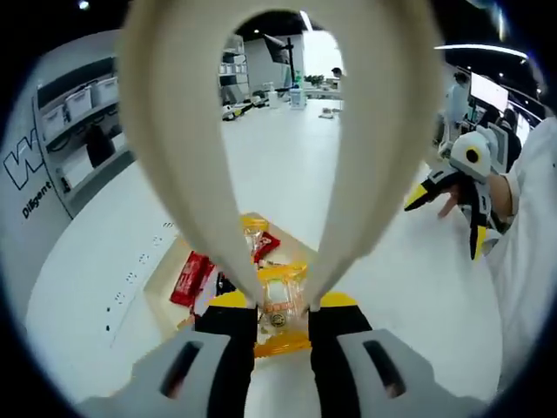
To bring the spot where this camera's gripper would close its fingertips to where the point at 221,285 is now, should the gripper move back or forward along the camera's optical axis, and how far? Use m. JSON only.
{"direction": "forward", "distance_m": 0.045}

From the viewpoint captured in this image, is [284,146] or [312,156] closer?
[312,156]

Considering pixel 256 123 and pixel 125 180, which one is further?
pixel 256 123

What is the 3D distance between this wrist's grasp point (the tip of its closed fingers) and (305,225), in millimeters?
155

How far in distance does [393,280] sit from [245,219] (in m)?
0.209

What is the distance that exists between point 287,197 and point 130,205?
1.344 feet

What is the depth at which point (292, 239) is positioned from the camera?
0.213m

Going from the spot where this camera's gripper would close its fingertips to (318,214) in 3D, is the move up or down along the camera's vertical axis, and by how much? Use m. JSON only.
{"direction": "up", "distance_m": 0.041}

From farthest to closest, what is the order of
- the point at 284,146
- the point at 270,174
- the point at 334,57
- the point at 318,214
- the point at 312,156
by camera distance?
1. the point at 334,57
2. the point at 284,146
3. the point at 312,156
4. the point at 270,174
5. the point at 318,214

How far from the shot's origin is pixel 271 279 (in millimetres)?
124

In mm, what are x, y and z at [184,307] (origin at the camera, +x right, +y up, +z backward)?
(-113, -114, -168)

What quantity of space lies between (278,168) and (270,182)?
0.199ft

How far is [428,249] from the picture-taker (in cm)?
20.9

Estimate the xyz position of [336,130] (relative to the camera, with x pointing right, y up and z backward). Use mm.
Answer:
(209, 306, -647)

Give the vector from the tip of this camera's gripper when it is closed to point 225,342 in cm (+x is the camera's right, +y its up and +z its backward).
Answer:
(-2.0, -0.2, 6.9)

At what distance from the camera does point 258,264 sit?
20.5cm

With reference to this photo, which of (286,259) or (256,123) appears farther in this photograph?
(256,123)

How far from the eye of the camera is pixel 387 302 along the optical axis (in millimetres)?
166

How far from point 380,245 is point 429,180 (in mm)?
135

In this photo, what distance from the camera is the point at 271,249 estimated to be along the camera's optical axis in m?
0.223

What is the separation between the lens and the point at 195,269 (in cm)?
19.5

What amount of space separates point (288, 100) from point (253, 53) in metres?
3.496

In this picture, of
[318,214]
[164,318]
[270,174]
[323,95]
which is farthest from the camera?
[323,95]

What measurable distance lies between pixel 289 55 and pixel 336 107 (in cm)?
109.4

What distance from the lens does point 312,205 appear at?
0.306 metres

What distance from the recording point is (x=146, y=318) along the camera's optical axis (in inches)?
6.14

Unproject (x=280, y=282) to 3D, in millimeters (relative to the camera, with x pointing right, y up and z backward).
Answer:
(-1, -52, -122)
